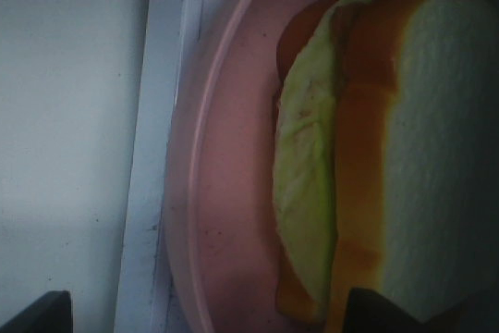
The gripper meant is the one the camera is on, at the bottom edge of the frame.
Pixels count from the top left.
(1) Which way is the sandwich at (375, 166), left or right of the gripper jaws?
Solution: right
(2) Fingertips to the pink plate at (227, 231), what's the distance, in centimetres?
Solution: around 7.0 cm
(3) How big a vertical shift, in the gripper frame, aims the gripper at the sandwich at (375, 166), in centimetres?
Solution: up by 2.5 cm
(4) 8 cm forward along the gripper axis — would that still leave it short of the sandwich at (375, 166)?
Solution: no
